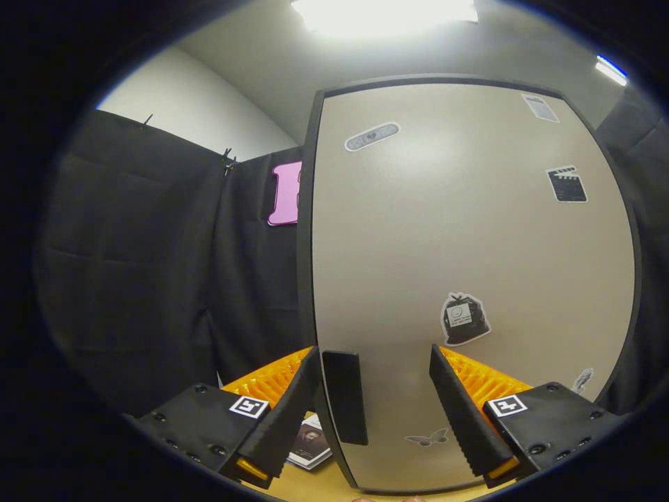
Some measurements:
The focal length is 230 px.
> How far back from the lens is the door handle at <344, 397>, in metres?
Roughly 0.166m from the viewpoint.
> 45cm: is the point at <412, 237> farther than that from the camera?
no
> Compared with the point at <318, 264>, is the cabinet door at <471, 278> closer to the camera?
yes
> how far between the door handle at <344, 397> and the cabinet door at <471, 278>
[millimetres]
Roughly 167mm.
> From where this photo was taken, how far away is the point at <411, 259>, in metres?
0.181m.
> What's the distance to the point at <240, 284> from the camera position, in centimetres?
The camera is 120.0cm from the point at <240, 284>.
